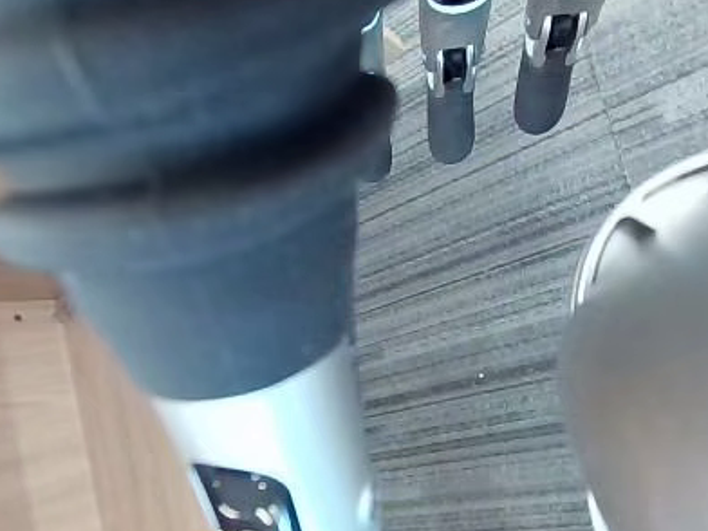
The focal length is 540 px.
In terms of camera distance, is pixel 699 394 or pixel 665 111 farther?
pixel 665 111

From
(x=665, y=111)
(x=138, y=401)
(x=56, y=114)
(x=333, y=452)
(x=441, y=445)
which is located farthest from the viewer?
(x=138, y=401)

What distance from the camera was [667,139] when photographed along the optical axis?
557 mm

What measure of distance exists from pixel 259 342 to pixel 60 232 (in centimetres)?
2.5

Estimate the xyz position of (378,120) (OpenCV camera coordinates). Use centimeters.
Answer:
(0.3, -1.7, 6.6)

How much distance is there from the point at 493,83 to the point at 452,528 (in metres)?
0.533

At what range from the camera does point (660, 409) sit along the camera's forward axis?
115mm

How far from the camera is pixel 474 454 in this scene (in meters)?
0.641

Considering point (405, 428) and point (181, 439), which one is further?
point (405, 428)

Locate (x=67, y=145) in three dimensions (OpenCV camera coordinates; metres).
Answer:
(-0.028, -0.011, 0.053)

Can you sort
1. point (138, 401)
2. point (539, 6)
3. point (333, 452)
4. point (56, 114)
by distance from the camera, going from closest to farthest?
point (56, 114) → point (333, 452) → point (539, 6) → point (138, 401)

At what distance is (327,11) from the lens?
57 mm

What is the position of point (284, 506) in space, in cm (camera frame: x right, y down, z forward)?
(-1.0, 3.4, 7.3)

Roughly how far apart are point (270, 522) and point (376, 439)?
0.672 m

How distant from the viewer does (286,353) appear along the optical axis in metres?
0.068

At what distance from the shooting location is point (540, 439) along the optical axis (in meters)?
0.601

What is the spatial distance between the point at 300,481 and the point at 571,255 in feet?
1.902

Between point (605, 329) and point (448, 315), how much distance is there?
1.756 feet

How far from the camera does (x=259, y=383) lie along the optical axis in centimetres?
6.8

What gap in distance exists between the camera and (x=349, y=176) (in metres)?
0.064

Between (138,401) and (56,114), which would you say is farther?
(138,401)

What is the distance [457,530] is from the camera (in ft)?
2.122
